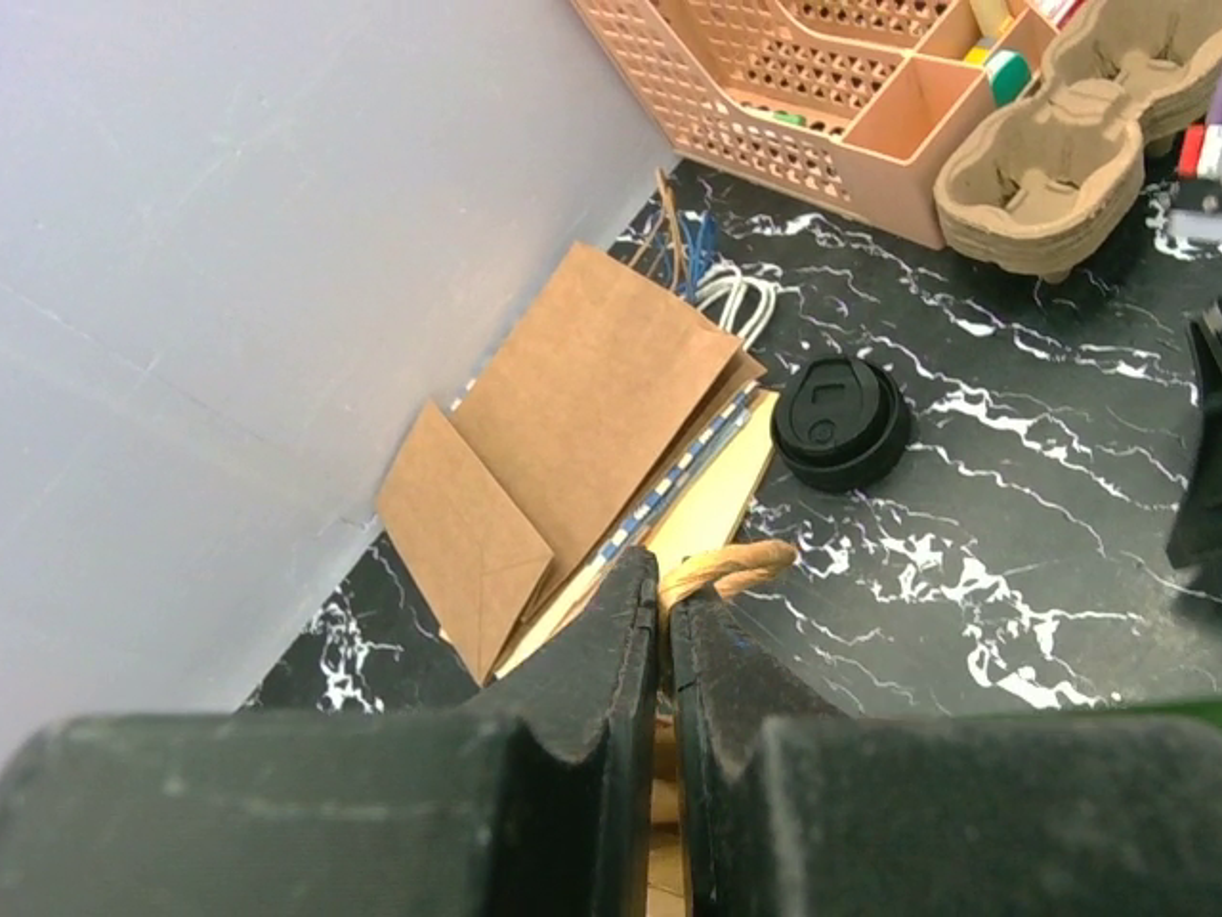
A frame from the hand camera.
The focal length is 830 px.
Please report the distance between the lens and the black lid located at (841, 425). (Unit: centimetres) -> 52.1 cm
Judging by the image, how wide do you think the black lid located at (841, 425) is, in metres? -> 0.086 m
